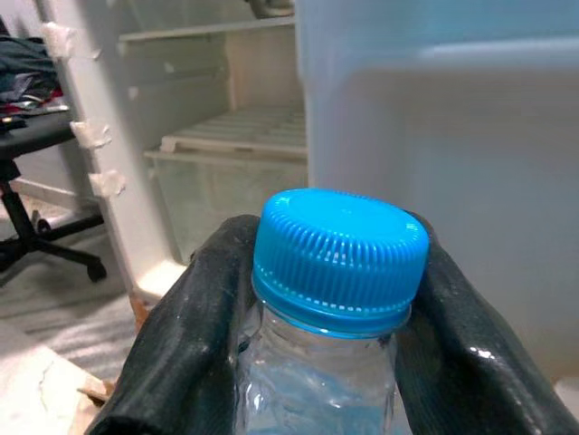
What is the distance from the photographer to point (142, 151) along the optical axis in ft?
2.00

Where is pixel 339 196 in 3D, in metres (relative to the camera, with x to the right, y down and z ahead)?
(0.011, -0.004, 0.078)

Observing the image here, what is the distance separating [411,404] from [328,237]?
40 millimetres

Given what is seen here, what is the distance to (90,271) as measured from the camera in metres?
1.08

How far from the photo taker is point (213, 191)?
581mm

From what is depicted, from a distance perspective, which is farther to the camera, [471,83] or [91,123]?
[91,123]

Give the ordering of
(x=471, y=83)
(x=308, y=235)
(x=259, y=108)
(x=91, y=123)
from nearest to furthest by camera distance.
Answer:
(x=308, y=235)
(x=471, y=83)
(x=91, y=123)
(x=259, y=108)

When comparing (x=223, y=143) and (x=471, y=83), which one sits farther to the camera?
(x=223, y=143)

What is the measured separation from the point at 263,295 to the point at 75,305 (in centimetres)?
113.1

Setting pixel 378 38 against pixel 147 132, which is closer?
pixel 378 38

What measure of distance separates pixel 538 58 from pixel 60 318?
1.14 meters

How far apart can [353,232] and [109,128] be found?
0.58 meters

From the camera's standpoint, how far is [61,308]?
1.00 metres

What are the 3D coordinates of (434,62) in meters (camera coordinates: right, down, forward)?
(0.063, -0.064, 0.155)

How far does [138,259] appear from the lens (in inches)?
25.31

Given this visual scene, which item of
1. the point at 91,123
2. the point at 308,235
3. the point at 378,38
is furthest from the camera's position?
the point at 91,123

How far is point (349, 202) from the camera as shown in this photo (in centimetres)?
7.4

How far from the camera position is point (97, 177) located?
558mm

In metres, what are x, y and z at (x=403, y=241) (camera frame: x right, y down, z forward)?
(0.020, 0.005, 0.062)

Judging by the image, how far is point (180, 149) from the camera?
57.9 cm

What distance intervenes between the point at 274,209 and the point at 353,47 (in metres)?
0.15

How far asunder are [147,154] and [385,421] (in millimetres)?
609

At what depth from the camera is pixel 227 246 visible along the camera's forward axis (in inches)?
2.83
